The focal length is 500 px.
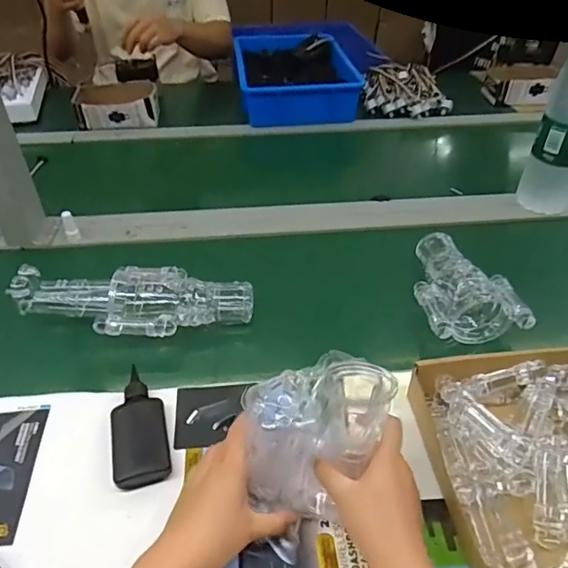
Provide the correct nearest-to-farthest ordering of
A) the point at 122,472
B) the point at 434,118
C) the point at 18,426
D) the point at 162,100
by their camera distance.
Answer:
1. the point at 122,472
2. the point at 18,426
3. the point at 434,118
4. the point at 162,100

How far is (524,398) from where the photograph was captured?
55.9 cm

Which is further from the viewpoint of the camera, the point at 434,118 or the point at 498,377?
the point at 434,118

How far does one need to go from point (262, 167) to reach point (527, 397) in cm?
130.4

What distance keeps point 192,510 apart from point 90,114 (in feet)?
3.04

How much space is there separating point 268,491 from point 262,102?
2.916 feet

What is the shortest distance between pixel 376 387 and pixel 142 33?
3.195ft

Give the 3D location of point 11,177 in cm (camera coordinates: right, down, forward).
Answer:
(-41.7, -16.3, 76.2)

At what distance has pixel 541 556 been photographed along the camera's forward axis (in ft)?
1.46

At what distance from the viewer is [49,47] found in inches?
48.53

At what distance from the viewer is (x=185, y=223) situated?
32.66 inches

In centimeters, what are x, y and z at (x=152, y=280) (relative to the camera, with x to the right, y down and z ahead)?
(-17.0, -0.5, 64.5)

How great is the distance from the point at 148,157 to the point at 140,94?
14.3cm

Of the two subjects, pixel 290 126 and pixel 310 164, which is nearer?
pixel 290 126

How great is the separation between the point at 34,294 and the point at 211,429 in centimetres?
29.0

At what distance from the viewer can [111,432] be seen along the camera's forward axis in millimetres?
522

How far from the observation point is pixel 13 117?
1.06m

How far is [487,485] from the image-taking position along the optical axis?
1.511 ft

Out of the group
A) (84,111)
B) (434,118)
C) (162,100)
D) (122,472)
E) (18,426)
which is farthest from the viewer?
(162,100)

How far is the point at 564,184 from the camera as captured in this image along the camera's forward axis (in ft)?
2.83

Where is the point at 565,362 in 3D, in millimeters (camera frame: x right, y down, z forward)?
(317, 88, 560)

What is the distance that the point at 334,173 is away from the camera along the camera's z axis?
183.5 centimetres

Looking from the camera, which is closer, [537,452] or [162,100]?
[537,452]
